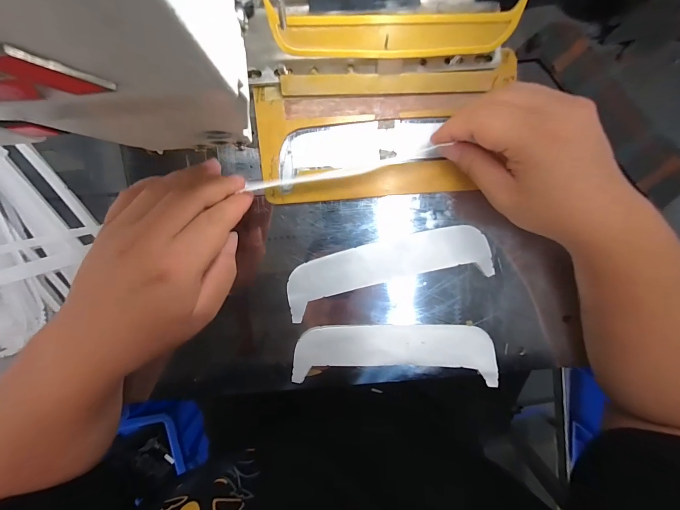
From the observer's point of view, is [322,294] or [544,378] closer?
[322,294]

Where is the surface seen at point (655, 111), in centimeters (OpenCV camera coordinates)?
(28.7, -13.1, 27.6)

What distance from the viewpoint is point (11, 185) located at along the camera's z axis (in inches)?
10.56

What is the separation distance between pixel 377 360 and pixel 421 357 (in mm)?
43

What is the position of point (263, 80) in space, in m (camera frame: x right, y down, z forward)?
(-0.062, -0.143, 0.248)

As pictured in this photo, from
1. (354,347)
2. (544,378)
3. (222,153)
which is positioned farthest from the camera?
(544,378)

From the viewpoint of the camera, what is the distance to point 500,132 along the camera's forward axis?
196 mm

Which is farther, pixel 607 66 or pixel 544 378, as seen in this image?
pixel 544 378

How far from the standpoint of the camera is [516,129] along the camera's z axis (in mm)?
188

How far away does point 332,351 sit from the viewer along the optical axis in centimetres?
29.7

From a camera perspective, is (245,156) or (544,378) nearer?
(245,156)

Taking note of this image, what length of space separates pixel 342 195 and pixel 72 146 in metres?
0.239

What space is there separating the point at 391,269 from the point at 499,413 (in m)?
0.380

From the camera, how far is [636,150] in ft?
0.901

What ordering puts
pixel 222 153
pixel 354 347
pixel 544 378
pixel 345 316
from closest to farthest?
pixel 222 153 → pixel 354 347 → pixel 345 316 → pixel 544 378

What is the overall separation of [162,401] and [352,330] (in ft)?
1.624

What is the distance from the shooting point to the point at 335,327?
0.295 meters

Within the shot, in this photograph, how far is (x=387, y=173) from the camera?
0.272m

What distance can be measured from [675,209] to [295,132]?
36.6cm

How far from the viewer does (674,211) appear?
29.0cm

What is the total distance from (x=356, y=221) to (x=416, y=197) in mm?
59

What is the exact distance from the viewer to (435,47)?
23.6 cm

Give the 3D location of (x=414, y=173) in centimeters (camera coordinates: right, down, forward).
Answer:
(6.7, -7.4, 27.2)
